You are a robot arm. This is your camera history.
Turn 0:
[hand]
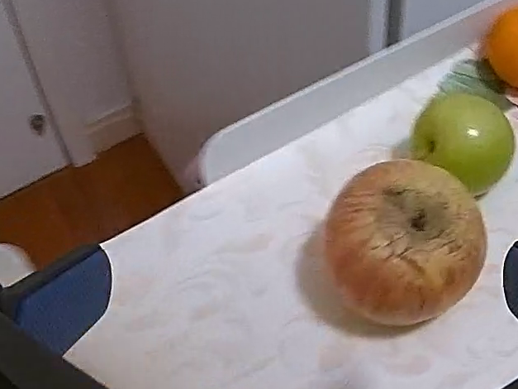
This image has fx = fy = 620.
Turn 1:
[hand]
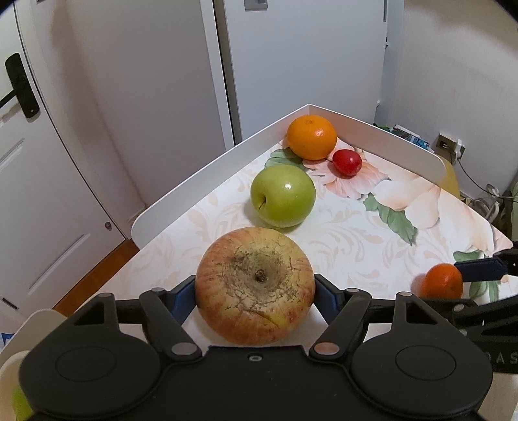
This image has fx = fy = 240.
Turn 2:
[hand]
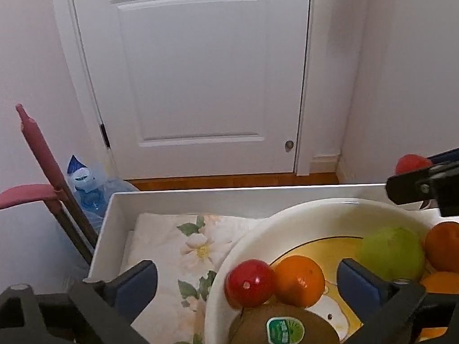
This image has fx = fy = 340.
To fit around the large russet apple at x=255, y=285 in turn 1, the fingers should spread 6.2cm.
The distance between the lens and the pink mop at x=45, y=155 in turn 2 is 32.9cm.
